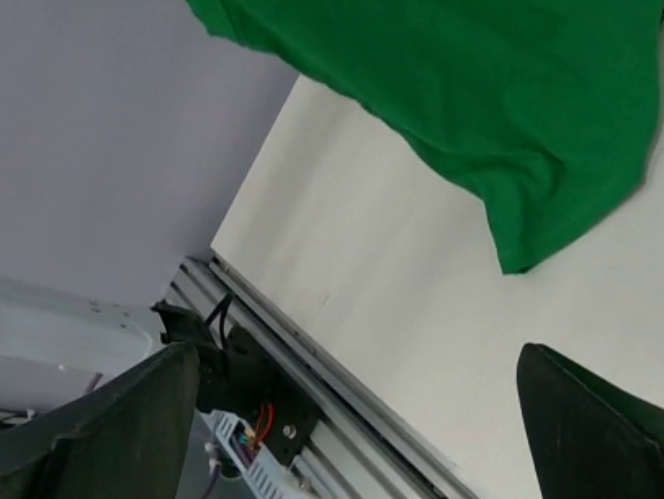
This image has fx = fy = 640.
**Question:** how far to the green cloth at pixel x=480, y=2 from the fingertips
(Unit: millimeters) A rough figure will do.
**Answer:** 378 millimeters

